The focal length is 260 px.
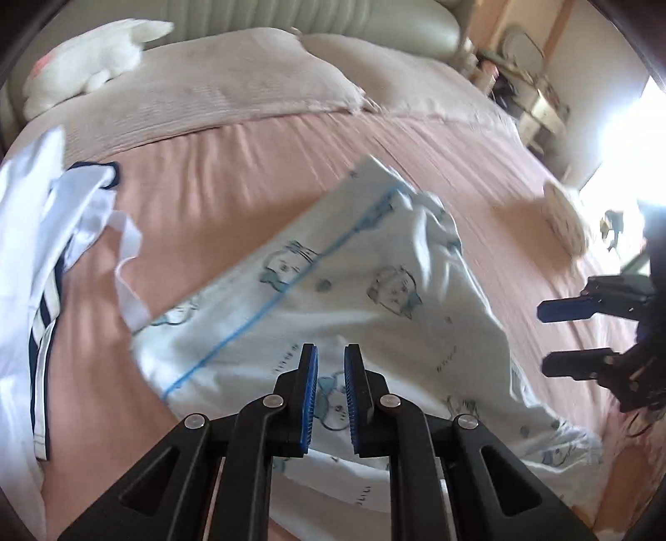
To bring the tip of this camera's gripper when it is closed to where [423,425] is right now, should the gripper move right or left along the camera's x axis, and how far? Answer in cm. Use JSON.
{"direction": "right", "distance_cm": 2.5}

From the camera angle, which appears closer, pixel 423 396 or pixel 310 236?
pixel 423 396

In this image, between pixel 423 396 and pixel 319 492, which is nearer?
pixel 319 492

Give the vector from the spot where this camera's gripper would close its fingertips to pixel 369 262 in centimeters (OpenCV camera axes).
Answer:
(2.5, -4.8, 3.0)

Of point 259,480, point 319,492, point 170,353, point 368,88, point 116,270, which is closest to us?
point 259,480

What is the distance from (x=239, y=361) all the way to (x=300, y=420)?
0.269 feet

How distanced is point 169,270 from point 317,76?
309 millimetres

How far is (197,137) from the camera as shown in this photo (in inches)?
9.99

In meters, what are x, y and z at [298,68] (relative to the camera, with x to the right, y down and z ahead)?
(-0.045, -0.303, 0.263)

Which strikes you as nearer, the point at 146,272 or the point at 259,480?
the point at 259,480

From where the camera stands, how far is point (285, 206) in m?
0.195

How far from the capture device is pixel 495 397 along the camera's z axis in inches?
4.70

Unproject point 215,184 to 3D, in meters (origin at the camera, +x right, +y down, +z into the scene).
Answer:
(-0.109, -0.094, 0.213)

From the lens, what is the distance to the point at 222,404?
0.120m

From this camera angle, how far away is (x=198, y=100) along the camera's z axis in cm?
24.3

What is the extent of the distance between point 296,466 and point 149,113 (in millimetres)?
428

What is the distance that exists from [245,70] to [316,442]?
0.439 metres

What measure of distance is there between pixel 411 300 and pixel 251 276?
0.101 meters

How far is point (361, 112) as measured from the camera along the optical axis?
276mm

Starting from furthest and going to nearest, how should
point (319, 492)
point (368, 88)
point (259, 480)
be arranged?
point (368, 88) > point (319, 492) > point (259, 480)

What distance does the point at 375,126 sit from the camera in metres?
0.260

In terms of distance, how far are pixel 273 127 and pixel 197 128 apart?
10.1cm

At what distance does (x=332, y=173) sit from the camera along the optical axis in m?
0.213

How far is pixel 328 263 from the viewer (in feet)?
0.533

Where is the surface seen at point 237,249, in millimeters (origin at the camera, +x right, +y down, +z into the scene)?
(-67, -25, 177)

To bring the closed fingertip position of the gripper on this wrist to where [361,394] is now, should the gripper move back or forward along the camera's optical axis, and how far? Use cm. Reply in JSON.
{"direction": "back", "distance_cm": 5.4}

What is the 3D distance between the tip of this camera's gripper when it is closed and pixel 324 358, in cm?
0.8
